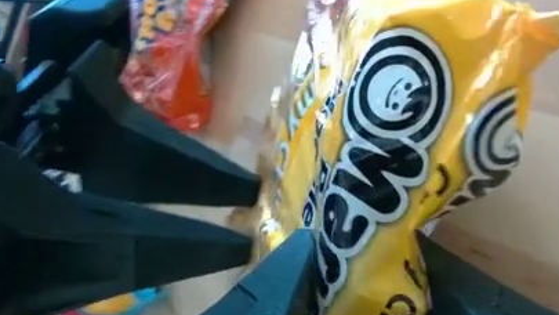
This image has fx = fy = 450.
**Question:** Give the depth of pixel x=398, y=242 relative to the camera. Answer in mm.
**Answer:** 79 millimetres

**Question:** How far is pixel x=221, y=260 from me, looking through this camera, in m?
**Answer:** 0.152 metres

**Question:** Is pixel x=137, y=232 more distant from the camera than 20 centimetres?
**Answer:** Nope

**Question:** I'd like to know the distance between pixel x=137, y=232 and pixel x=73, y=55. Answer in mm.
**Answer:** 90 millimetres

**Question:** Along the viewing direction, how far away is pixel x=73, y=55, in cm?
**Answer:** 19.0 centimetres

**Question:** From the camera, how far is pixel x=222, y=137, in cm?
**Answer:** 27.0 centimetres

